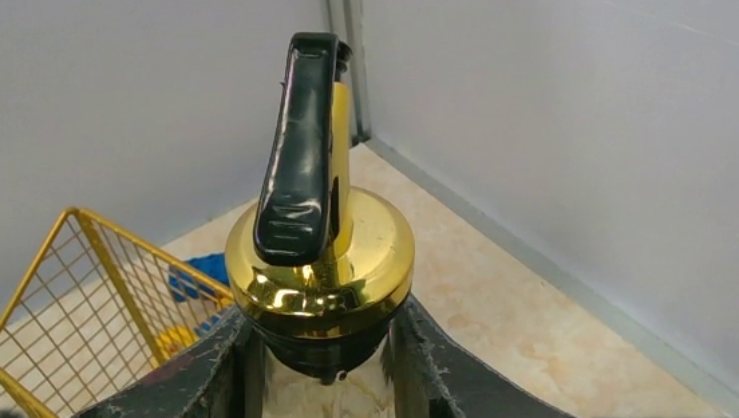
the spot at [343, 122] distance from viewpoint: 0.096 m
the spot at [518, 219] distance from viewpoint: 0.571 m
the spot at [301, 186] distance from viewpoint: 0.086 m
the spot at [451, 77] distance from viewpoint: 0.555 m
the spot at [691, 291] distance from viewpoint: 0.443 m
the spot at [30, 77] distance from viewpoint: 0.483 m
